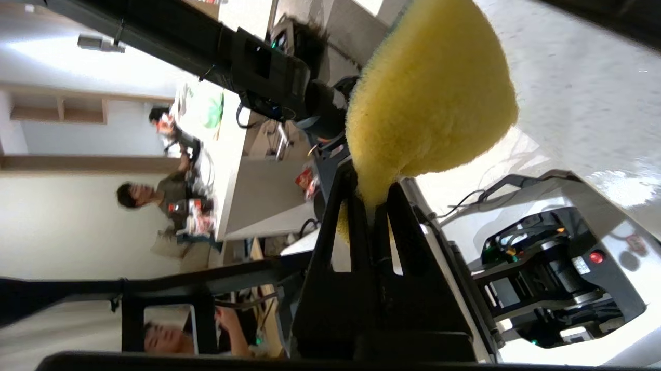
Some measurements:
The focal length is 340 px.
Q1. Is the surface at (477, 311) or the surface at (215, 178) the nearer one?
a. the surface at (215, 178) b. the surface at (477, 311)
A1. b

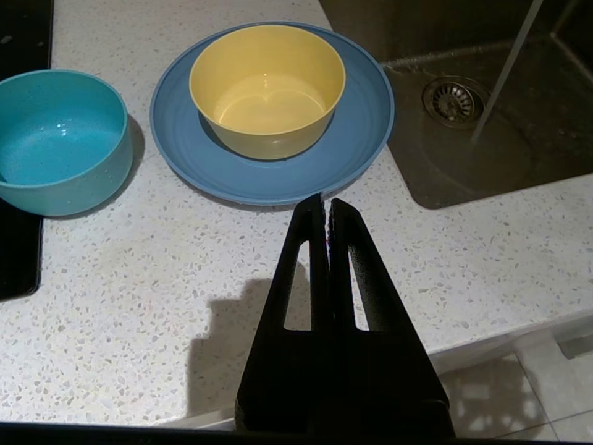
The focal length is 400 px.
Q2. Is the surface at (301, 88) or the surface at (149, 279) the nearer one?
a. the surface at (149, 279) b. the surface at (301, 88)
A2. a

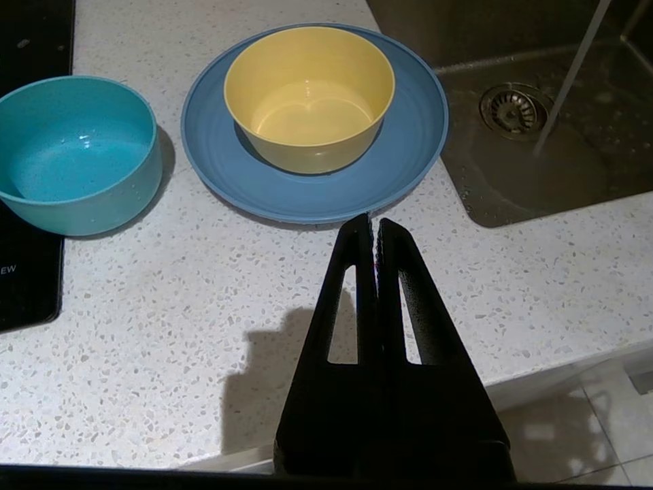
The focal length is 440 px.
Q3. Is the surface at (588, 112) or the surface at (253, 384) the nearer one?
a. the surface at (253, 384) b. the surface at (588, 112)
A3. a

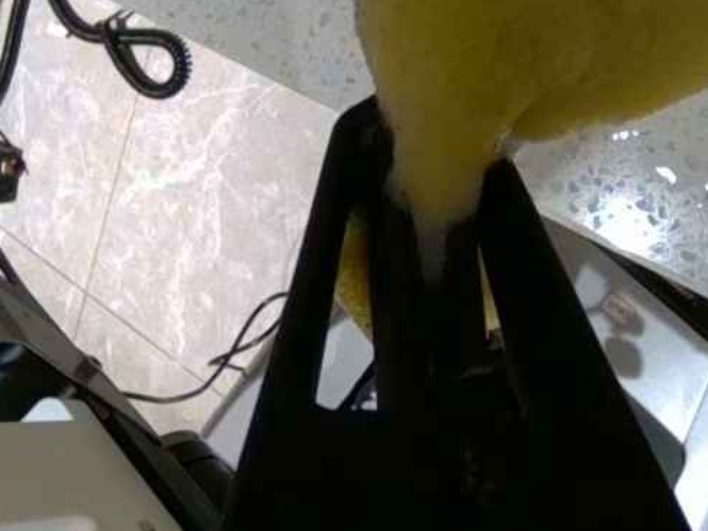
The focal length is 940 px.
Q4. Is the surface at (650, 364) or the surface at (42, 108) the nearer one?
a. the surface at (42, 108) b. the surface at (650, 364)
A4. b

